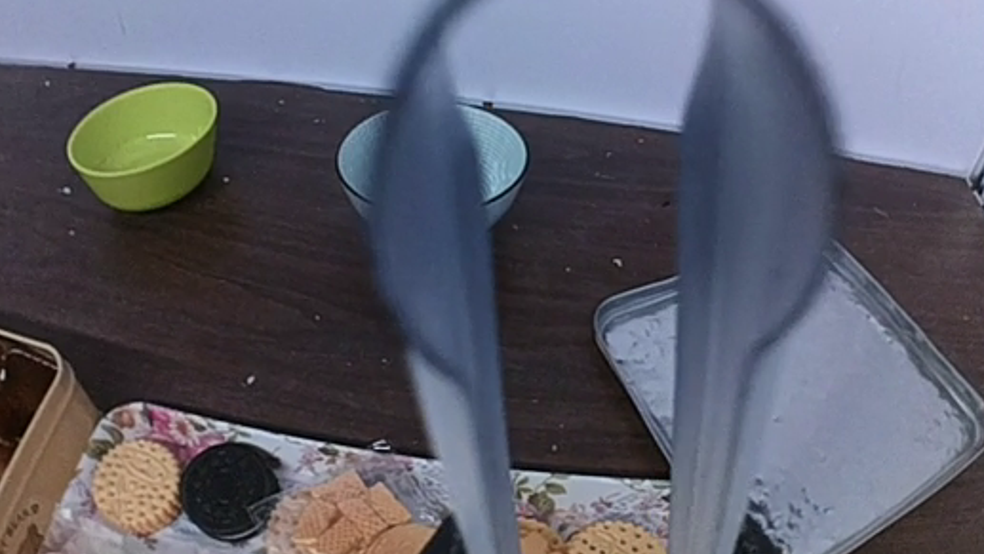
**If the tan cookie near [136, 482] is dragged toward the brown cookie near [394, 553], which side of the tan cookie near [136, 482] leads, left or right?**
right

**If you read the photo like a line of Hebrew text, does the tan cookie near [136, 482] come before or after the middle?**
after

